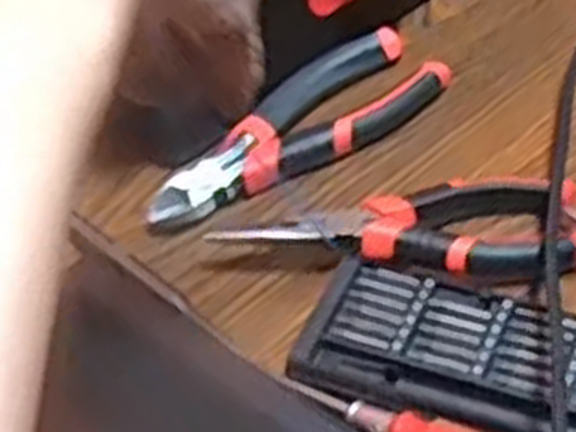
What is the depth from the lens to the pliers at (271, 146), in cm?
55.5
